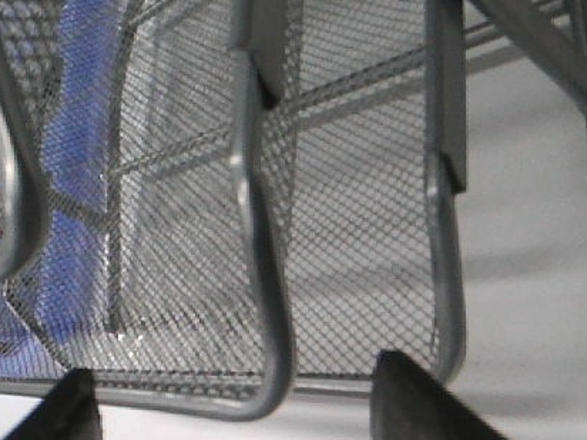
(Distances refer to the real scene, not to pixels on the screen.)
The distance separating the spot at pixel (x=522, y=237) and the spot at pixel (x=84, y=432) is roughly 17.0 cm.
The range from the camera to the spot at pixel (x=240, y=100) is 12.9 cm.
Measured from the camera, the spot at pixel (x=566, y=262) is 22.0 cm away.
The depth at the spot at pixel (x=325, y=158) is 29.4 cm.
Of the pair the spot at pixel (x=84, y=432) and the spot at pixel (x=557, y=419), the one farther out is the spot at pixel (x=557, y=419).
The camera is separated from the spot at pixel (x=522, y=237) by 23.2 cm.
